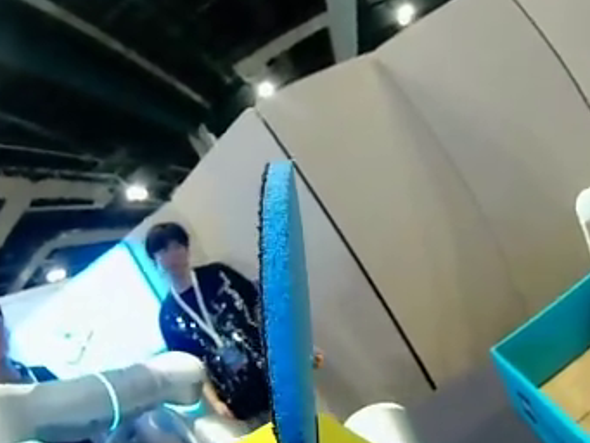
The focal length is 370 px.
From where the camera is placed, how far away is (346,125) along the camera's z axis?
5.318ft

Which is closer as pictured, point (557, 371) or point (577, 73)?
point (557, 371)

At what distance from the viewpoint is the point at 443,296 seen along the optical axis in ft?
5.153

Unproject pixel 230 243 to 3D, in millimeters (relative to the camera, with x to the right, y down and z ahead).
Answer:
(-332, 108, 1873)

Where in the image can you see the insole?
(286, 340)

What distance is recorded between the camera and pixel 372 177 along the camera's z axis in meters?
1.595

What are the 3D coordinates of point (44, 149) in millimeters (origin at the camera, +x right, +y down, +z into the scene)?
(-2862, -952, 3432)

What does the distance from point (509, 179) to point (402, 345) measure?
966 millimetres

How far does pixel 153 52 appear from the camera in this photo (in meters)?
3.577

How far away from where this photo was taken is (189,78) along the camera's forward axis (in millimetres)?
4257

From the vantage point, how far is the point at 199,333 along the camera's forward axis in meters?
1.610

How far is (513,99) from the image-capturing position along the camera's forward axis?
1.468m

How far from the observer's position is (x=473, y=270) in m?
1.602

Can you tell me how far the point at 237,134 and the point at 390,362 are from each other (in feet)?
4.243

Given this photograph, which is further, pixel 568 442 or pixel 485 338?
pixel 485 338

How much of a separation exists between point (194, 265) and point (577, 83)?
88.97 inches

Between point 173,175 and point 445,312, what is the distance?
4353mm

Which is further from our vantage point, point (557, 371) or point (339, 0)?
point (339, 0)
